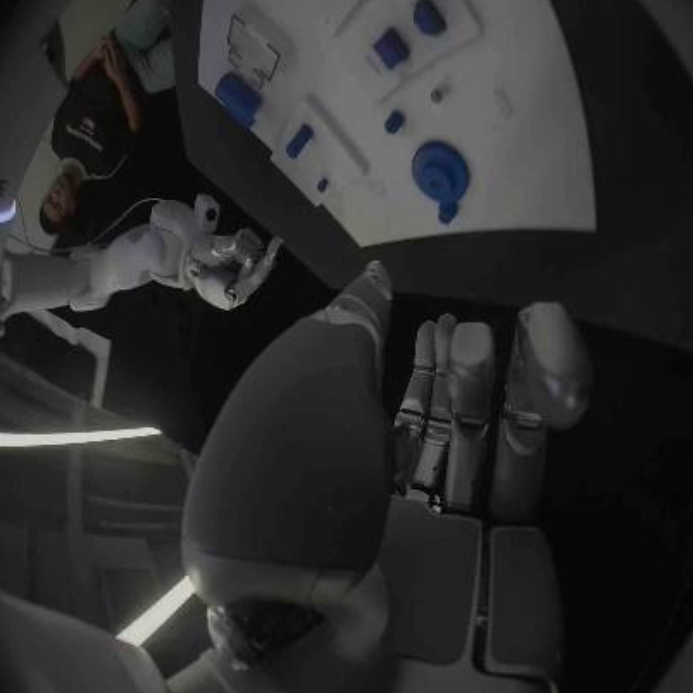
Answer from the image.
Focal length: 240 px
The surface at (418, 259) sits 15.0 inches from the camera.
Subtracting the depth of the surface at (421, 156) from that of the surface at (288, 211) gives 11.6 inches.
Between the surface at (495, 169) and the surface at (255, 131), the nearer to the camera turns out to be the surface at (495, 169).
The surface at (495, 169) lies at a distance from the surface at (255, 131) of about 13.5 inches.
Of the surface at (380, 192) and the surface at (402, 243), the more distant from the viewpoint is the surface at (402, 243).
The distance separating the surface at (402, 243) and the surface at (421, 156) is roughly 6.8 inches.
